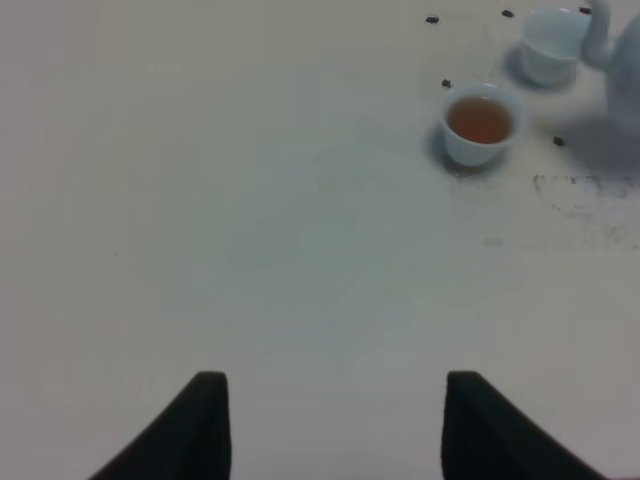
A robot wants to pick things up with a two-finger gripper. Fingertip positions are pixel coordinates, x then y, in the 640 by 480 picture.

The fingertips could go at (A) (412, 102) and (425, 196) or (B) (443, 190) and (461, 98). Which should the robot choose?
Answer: B

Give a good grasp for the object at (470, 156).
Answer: [[417, 128], [529, 160]]

